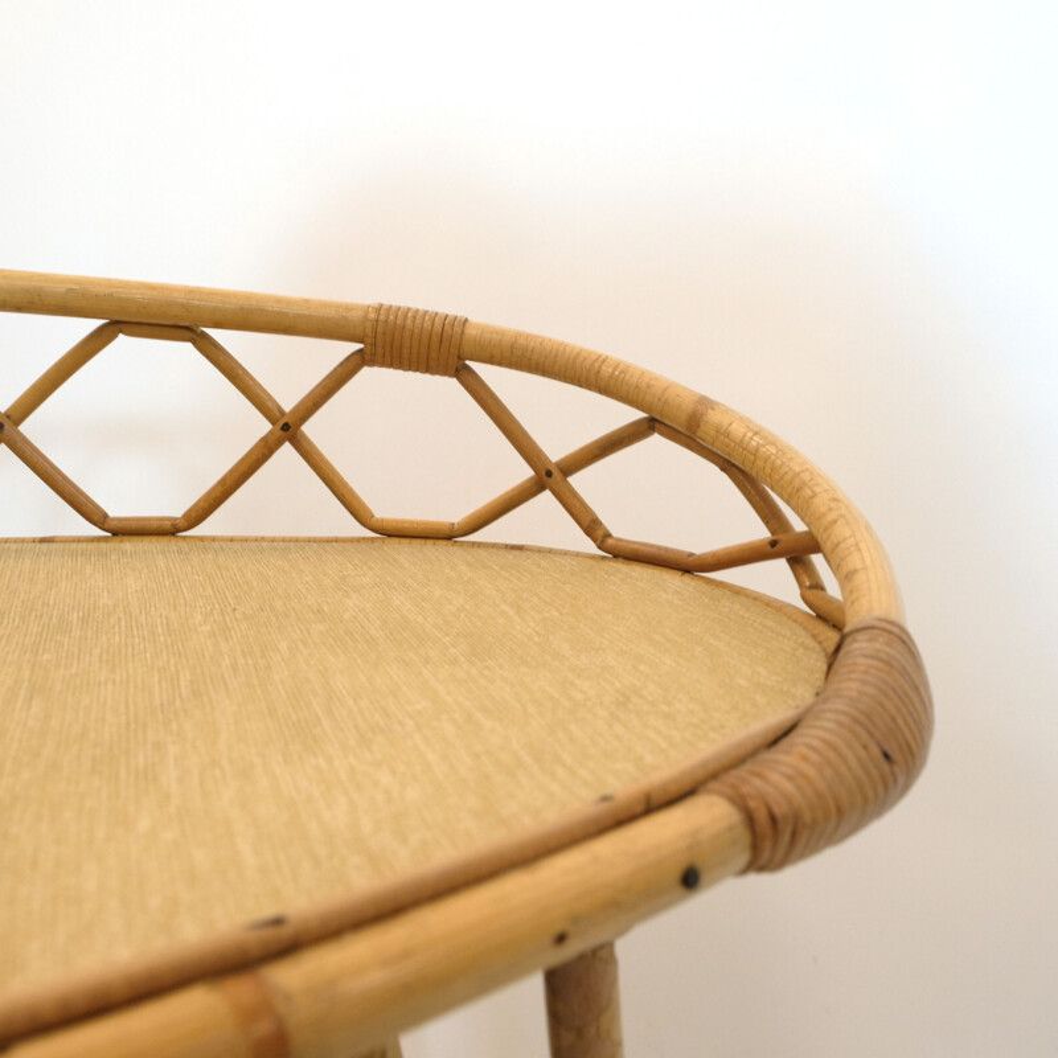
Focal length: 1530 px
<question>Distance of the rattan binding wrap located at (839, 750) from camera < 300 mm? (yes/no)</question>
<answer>no</answer>
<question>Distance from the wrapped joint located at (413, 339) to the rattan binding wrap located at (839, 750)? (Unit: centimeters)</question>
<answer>32.9 cm</answer>
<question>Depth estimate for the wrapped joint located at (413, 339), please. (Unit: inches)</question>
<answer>27.7 in</answer>
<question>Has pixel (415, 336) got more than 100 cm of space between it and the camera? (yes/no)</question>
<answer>no</answer>
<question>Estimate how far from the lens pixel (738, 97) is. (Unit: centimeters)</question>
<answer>94.7 cm</answer>
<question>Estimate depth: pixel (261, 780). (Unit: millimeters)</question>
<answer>443 mm</answer>
